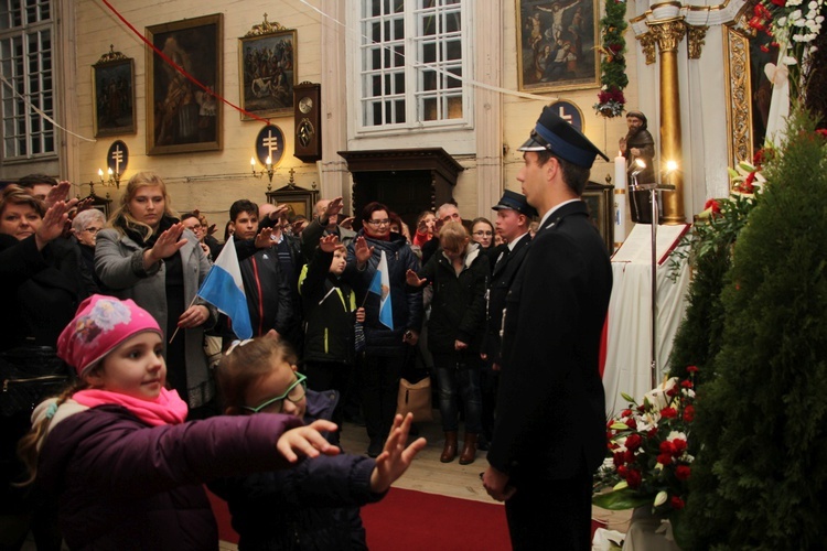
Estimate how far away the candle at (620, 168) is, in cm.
626.6
